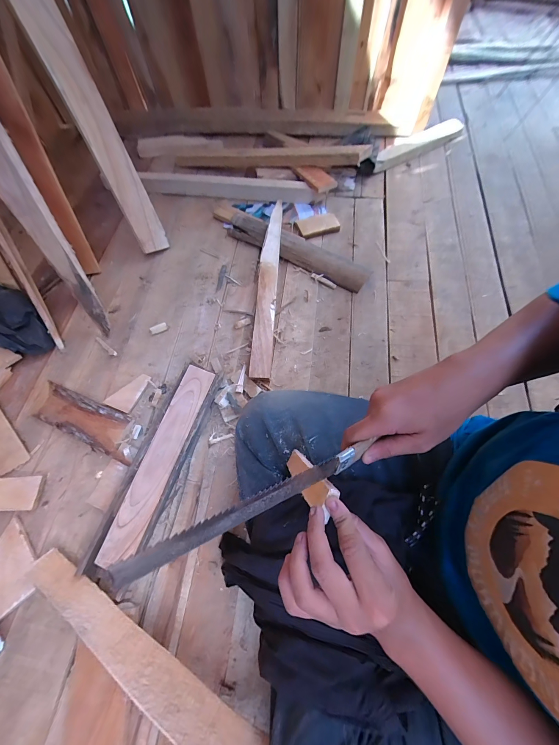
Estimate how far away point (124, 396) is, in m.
0.642
